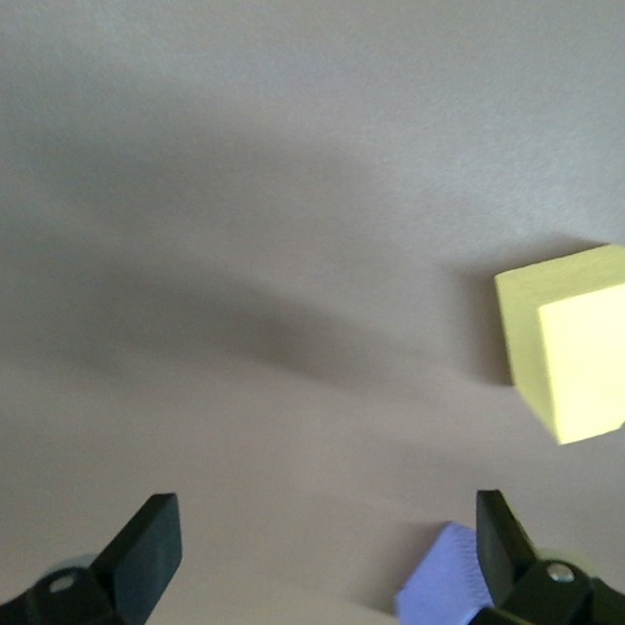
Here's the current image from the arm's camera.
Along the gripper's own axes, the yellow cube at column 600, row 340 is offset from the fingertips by 104 millimeters right, 46 millimeters up and 35 millimeters forward.
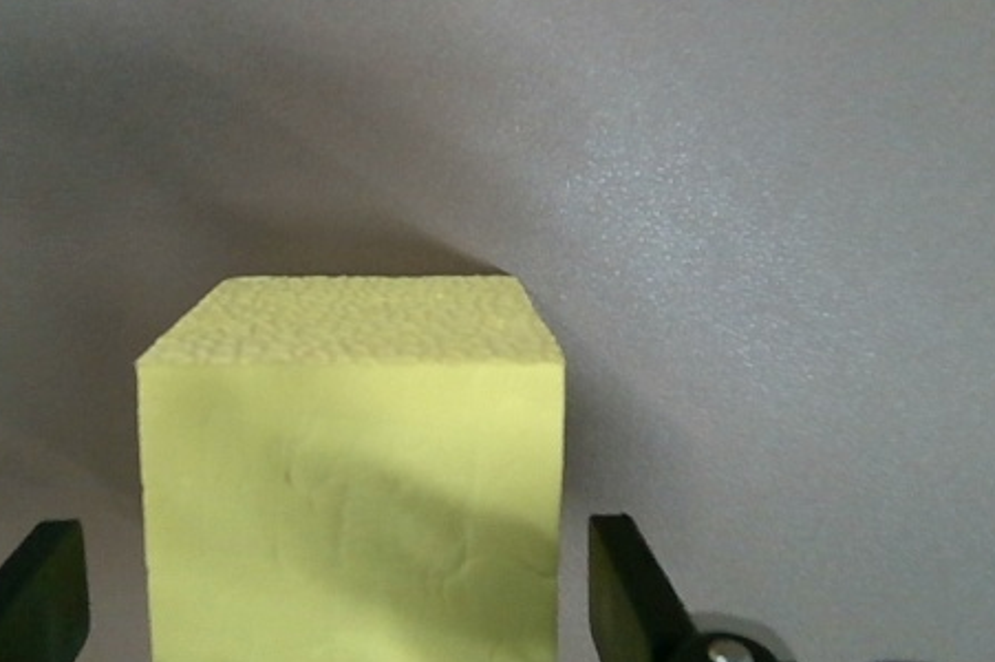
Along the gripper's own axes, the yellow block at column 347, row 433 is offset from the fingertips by 4 millimeters right, 36 millimeters up and 45 millimeters back.
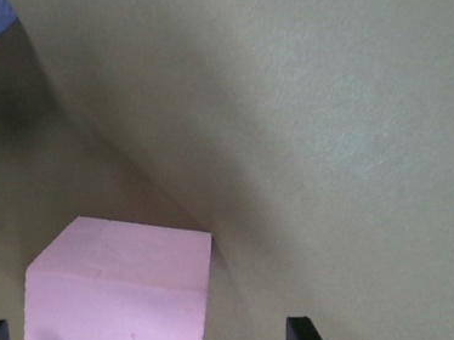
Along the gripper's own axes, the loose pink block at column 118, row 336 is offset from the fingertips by 10 millimeters left, 0 millimeters down and 7 millimeters back.
